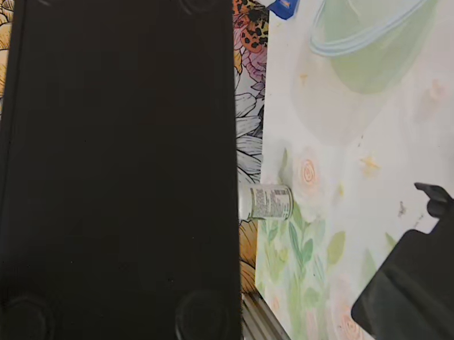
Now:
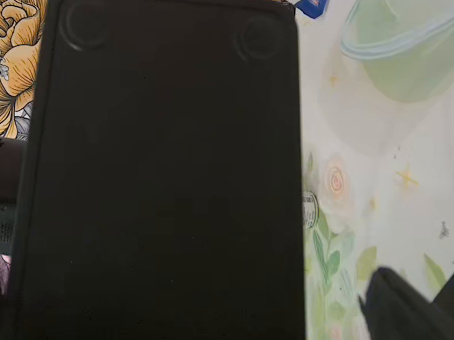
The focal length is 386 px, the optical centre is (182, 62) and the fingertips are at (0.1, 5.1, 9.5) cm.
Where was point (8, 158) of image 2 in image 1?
out of view
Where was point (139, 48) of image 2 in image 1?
[102, 7]
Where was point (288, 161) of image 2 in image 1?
[223, 111]
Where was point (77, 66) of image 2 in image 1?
[46, 25]
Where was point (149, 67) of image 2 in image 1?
[110, 22]
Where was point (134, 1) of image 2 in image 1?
out of view
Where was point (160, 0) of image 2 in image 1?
out of view
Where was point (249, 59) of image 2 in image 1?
[192, 12]
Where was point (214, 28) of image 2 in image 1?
out of view
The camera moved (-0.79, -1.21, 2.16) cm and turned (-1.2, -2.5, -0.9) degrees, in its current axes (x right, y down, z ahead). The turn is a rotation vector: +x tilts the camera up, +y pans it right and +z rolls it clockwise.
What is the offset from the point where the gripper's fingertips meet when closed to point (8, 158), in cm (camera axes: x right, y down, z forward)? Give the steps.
In image 1: out of view, so can't triangulate
Estimated depth ≈ 24.3 cm
Right of the camera ≈ -11.0 cm
Down from the camera ≈ 5.6 cm
From the fingertips = (right, down, depth) - fingertips = (-11.0, 5.6, 24.3) - (0.1, 5.1, 9.5) = (-11.1, 0.5, 14.8) cm
Between the fingers? no
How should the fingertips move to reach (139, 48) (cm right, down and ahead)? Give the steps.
In image 1: (102, 7)
Lens distortion: small, but non-square pixels can throw off triangulation
Estimated depth ≈ 8.0 cm
Right of the camera = (x - centre x) · depth / focal length = (139 - 182) · 8.0 / 386 = -0.9 cm
Down from the camera = (y - centre y) · depth / focal length = (48 - 62) · 8.0 / 386 = -0.3 cm
From the fingertips = (right, down, depth) - fingertips = (-0.9, -0.3, 8.0) - (0.1, 5.1, 9.5) = (-1.0, -5.4, -1.5) cm
Between the fingers? no
